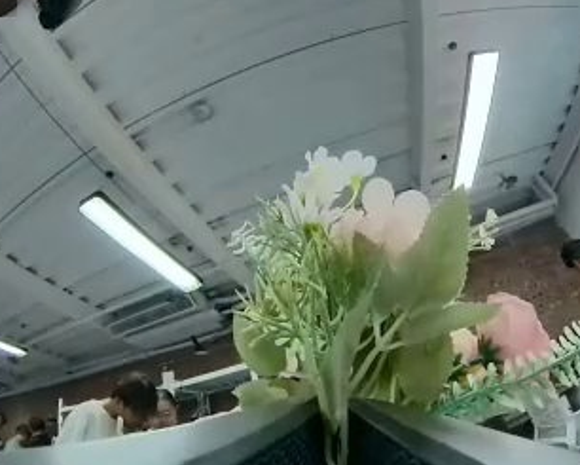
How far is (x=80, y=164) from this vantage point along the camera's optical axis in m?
1.790

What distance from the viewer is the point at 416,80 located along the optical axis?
1.646 meters

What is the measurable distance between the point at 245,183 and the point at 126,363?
330.2 centimetres

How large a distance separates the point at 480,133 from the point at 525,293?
1.911 metres

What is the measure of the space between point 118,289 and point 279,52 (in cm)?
279.8

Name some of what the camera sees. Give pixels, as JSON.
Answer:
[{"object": "flowers", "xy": [364, 266]}]

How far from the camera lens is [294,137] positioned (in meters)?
1.988

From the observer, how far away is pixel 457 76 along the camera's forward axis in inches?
67.72

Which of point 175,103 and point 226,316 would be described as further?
point 226,316

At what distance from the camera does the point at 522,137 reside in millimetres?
2210

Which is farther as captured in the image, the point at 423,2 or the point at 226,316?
the point at 226,316

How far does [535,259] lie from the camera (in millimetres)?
2529

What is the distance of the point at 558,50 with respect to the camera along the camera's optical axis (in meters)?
1.503

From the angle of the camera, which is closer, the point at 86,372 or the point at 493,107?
the point at 493,107

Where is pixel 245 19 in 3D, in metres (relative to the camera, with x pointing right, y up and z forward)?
(-0.265, 1.117, 1.363)

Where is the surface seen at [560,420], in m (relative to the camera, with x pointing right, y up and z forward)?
(1.634, -1.156, 1.076)

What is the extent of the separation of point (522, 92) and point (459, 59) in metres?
0.795

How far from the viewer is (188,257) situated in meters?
2.747
